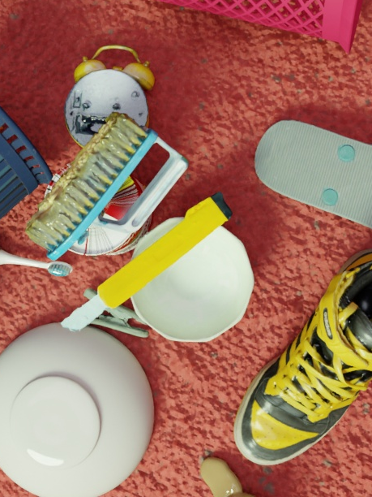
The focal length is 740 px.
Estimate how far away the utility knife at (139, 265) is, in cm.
68.1
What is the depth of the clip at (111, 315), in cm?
74.4
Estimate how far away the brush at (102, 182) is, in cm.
61.8
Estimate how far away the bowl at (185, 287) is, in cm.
71.4
